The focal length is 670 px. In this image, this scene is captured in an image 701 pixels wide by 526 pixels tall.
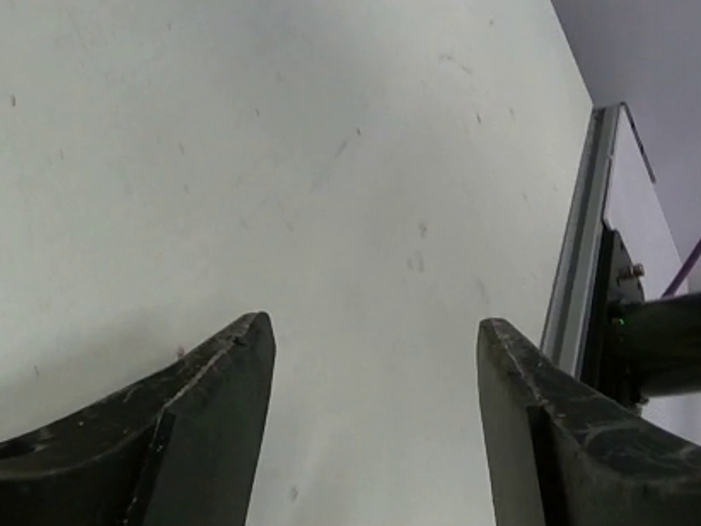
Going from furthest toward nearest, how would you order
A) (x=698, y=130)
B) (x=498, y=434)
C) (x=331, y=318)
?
(x=698, y=130)
(x=331, y=318)
(x=498, y=434)

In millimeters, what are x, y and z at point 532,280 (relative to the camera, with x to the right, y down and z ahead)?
(98, 10, 352)

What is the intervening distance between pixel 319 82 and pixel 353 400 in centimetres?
10.7

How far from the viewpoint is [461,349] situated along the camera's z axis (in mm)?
273

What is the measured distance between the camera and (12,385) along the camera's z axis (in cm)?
12.9

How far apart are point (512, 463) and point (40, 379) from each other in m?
0.091

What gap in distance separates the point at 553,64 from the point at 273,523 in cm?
40.1

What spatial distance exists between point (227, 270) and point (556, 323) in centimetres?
24.7

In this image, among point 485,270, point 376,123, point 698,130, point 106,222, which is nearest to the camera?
point 106,222

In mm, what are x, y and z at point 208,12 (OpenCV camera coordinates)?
(-40, -72, 194)

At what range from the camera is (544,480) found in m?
0.082

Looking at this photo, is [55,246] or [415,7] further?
[415,7]

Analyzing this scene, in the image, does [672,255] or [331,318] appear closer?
[331,318]

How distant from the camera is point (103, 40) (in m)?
0.162

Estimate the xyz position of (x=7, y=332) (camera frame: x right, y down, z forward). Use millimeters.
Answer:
(-64, 13, 130)

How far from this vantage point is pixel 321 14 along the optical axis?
0.241m

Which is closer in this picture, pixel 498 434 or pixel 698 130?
pixel 498 434

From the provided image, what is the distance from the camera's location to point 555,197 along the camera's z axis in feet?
1.346

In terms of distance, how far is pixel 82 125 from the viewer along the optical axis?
0.502 feet

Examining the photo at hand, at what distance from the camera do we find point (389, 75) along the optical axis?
27.3 cm

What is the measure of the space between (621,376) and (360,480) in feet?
0.851

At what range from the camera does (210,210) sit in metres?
0.178

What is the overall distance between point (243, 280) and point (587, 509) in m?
0.131
